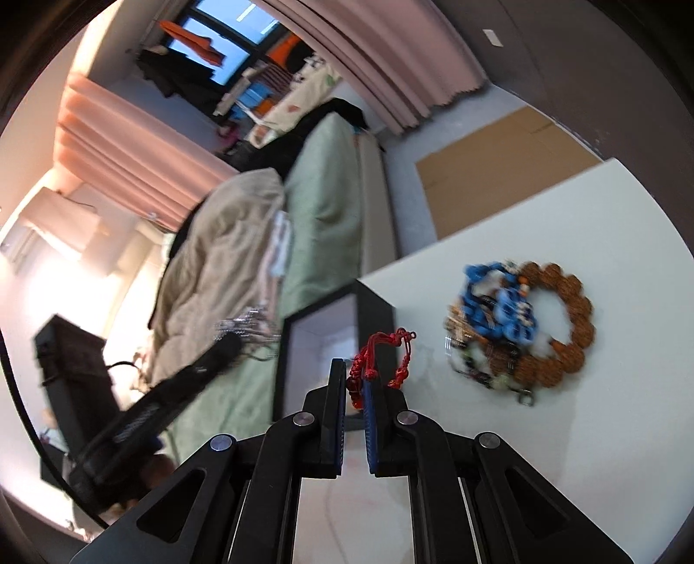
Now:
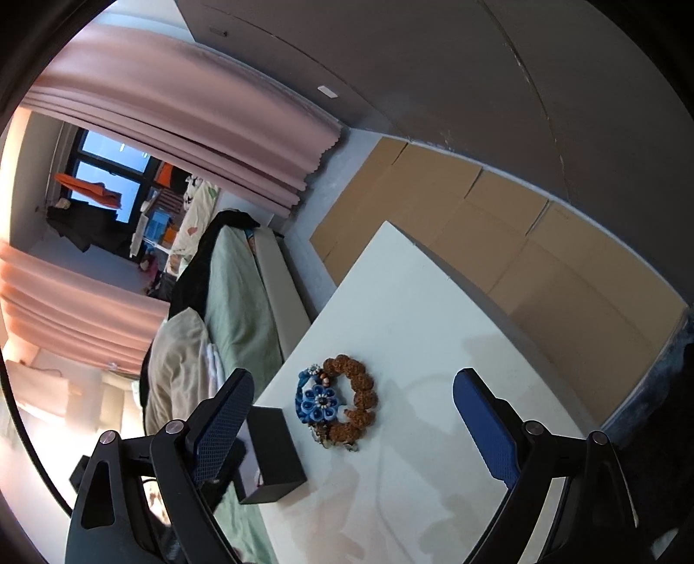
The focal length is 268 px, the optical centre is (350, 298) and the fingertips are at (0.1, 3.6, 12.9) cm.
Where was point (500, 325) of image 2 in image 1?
out of view
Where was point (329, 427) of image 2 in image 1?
[519, 355]
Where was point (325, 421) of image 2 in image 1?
[517, 345]
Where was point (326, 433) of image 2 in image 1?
[513, 364]
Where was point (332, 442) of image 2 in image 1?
[515, 381]
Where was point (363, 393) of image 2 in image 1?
[584, 324]
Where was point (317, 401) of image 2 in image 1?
[520, 311]
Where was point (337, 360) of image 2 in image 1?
[546, 268]
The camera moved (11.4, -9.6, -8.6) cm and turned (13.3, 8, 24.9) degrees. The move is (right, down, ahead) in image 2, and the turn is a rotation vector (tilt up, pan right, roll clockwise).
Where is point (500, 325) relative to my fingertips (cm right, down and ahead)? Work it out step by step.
In image 1: out of view, so can't triangulate
Estimated depth ≈ 16.9 cm
Right of the camera ≈ 10.6 cm
Down from the camera ≈ 1.9 cm
From the fingertips = (right, down, depth) - fingertips = (10.6, 1.9, 16.9) - (0.1, 3.6, 12.9) = (10.5, -1.7, 4.0) cm
Is that point where the fingertips would close? no
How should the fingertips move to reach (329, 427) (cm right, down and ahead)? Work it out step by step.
In image 1: (519, 355)
Lens distortion: too large to triangulate
Estimated depth ≈ 23.0 cm
Right of the camera ≈ -2.0 cm
Down from the camera ≈ 12.1 cm
From the fingertips = (right, down, depth) - fingertips = (-2.0, 12.1, 23.0) - (0.1, 3.6, 12.9) = (-2.1, 8.5, 10.1) cm
Is that point where the fingertips would close? no
